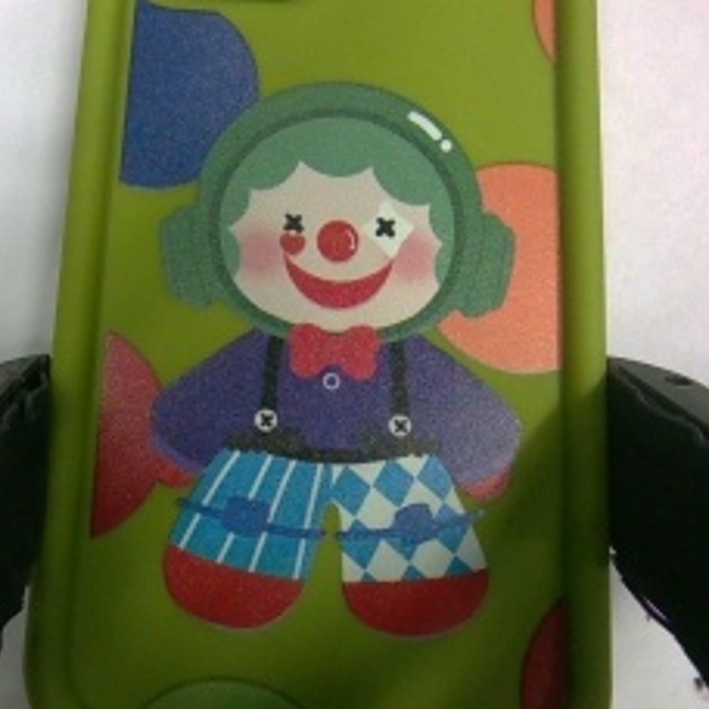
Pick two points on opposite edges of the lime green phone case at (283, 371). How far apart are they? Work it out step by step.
Actual span ≈ 6.7 cm
Edge pixels: (54, 371), (601, 371)
Span in the image = 601 - 54 = 547 px
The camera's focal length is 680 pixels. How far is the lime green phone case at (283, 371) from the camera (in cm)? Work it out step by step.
Depth = focal length · actual span / span in the image = 680 · 6.7 / 547 = 8.3 cm
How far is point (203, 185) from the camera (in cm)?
8.7
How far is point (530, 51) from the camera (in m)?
0.090
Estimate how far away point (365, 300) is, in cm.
8.5
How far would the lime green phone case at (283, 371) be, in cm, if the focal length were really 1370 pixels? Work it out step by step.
Depth = focal length · actual span / span in the image = 1370 · 6.7 / 547 = 16.8 cm
